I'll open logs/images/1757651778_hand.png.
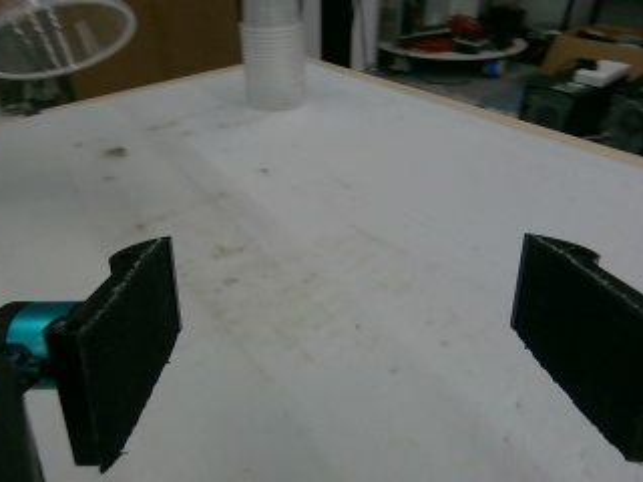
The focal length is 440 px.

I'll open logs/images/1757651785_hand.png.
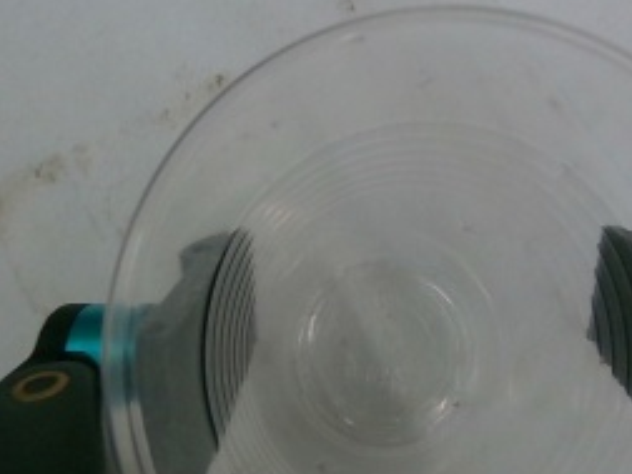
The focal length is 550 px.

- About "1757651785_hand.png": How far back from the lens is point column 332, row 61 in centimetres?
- 16.3 cm, roughly.
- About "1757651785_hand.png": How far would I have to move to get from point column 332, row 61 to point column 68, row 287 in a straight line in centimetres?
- Best guess: 9.6 cm.
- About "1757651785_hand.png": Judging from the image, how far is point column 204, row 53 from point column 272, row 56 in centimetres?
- That's roughly 2.0 cm.
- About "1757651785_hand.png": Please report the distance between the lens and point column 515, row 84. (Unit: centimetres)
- I'd estimate 16.0 cm.
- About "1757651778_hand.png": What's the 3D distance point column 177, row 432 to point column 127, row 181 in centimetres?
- Somewhere around 25.1 cm.
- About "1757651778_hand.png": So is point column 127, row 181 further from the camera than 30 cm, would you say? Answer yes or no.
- Yes.
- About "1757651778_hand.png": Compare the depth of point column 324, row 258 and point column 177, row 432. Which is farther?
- Point column 324, row 258 lies farther out.
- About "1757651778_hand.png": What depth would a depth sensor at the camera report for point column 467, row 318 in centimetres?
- It's 24.1 cm away.
